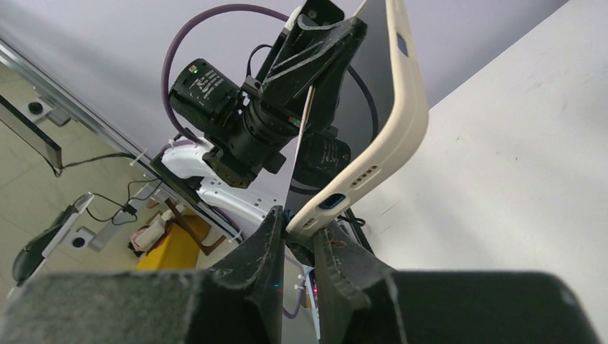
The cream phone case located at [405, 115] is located 3.1 inches from the end effector's fingertips.
